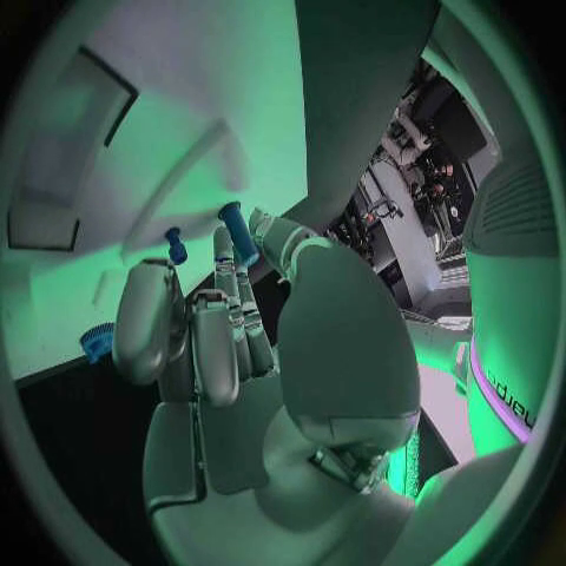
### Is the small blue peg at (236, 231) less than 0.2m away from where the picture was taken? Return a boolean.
True

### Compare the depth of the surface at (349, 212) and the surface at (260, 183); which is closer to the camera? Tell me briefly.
The surface at (260, 183) is nearer the lens.

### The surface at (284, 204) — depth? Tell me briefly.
Somewhere near 0.20m.

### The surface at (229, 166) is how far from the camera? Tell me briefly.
About 0.10m.

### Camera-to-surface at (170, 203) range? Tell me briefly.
About 0.08m.

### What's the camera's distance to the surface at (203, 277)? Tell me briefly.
Around 0.24m.

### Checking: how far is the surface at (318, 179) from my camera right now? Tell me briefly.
It's 0.20m away.

